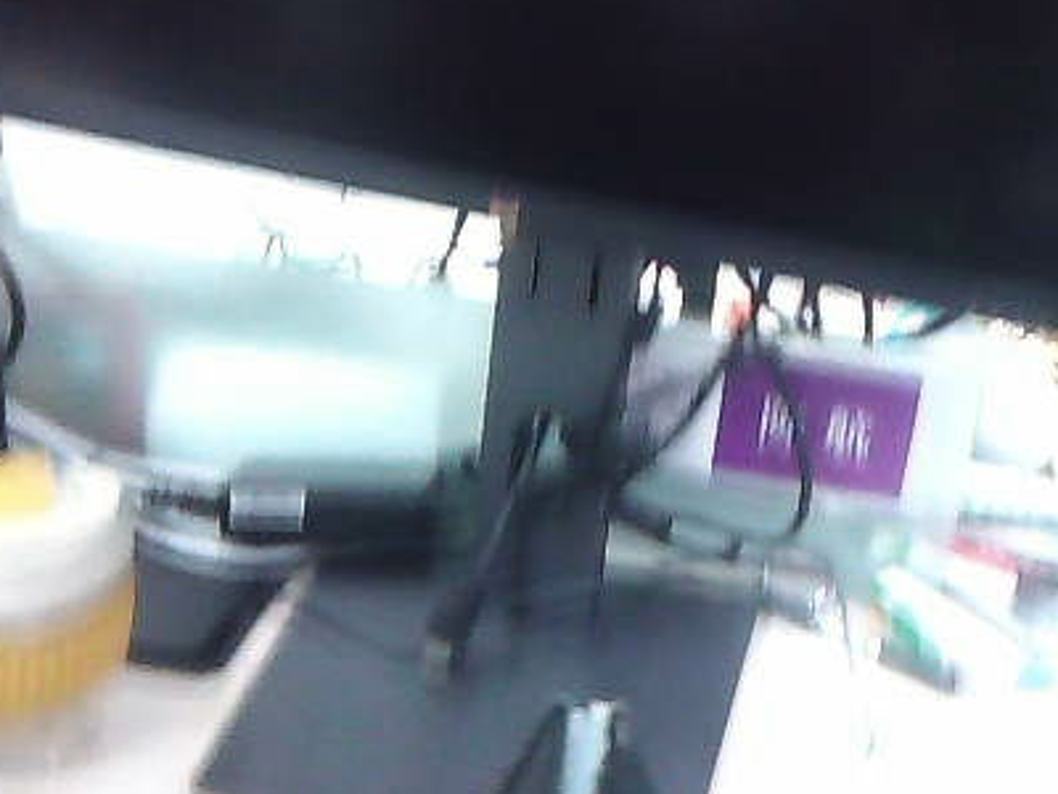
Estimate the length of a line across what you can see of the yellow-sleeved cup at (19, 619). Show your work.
True size ~ 11.3 cm
Edge pixels: (19, 451), (19, 721)
Apparent size = 721 - 451 = 270 px
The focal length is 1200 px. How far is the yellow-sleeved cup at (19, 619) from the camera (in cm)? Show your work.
Depth = focal length * true size / apparent size = 1200 * 11.3 / 270 = 50.2 cm
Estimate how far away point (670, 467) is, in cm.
69.3
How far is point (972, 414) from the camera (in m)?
0.679
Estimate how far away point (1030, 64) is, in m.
0.442
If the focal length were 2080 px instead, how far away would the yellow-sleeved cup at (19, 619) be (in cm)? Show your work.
Depth = focal length * true size / apparent size = 2080 * 11.3 / 270 = 87.1 cm
